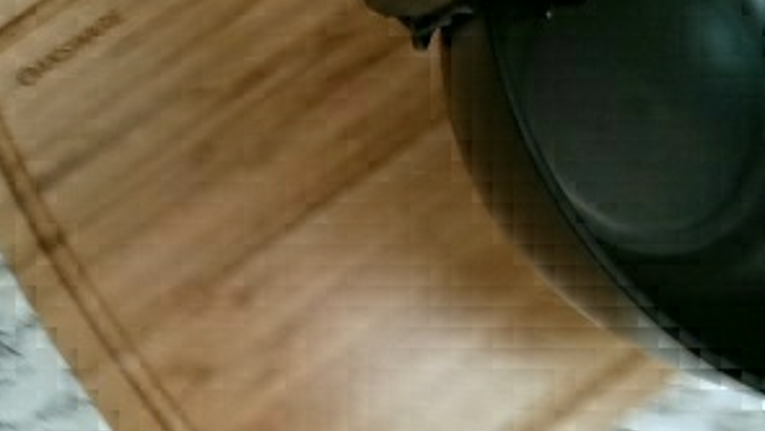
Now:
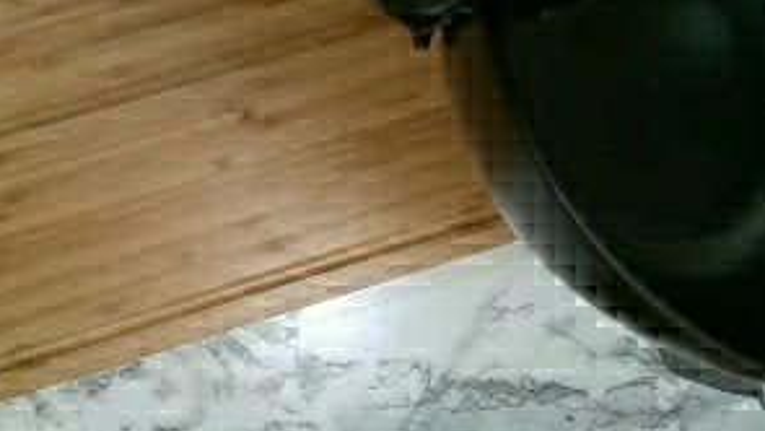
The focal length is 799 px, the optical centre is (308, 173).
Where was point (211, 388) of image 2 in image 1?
out of view
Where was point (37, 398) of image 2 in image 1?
out of view
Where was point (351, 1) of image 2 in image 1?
out of view
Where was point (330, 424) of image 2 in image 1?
out of view
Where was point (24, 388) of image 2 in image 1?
out of view
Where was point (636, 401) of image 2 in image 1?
out of view
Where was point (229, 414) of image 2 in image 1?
out of view
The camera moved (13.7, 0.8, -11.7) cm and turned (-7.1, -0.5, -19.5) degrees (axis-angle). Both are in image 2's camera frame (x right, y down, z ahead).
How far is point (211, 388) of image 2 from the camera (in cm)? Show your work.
Same point in image 1: out of view, so can't triangulate
Depth ≈ 44.7 cm
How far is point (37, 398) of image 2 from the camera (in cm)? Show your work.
Same point in image 1: out of view, so can't triangulate
Depth ≈ 44.5 cm
